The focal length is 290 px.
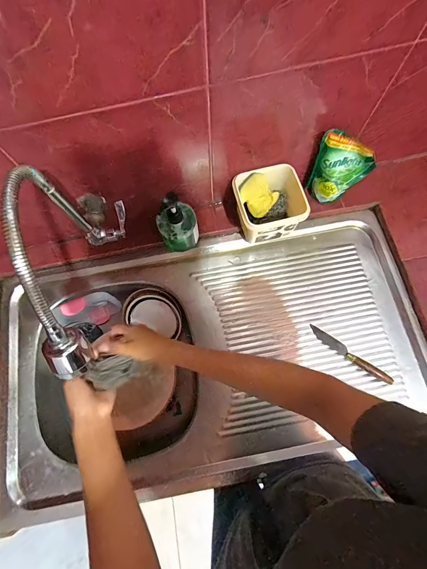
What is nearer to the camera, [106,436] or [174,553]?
[106,436]

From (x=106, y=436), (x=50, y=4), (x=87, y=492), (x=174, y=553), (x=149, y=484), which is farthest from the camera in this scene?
(x=174, y=553)

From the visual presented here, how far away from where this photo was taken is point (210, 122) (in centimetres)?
44.8

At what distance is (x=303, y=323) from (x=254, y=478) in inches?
12.13

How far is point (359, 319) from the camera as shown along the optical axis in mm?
622

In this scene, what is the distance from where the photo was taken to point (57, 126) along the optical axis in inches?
16.33

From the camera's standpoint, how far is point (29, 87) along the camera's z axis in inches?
13.42

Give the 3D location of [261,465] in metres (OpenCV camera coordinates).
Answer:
(0.090, 0.336, 0.535)

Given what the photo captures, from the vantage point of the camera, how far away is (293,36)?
0.356m

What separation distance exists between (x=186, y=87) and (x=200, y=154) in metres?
0.138

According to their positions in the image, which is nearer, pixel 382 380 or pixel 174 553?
pixel 382 380

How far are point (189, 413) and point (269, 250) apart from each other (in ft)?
1.317

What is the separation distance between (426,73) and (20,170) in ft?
2.882

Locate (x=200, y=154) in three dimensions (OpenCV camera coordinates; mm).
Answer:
(-23, -234, 518)

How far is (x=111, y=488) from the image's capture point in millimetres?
348

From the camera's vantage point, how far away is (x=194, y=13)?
30.8 centimetres

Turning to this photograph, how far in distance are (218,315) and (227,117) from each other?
372 mm

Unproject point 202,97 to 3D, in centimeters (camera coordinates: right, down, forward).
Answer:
(-1.6, -26.3, 40.6)

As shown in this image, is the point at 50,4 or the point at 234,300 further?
the point at 234,300

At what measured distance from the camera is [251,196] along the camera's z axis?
24.26 inches

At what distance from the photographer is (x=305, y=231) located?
69.0 centimetres

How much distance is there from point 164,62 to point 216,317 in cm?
44.4

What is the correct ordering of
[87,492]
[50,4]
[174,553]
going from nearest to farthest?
[50,4]
[87,492]
[174,553]
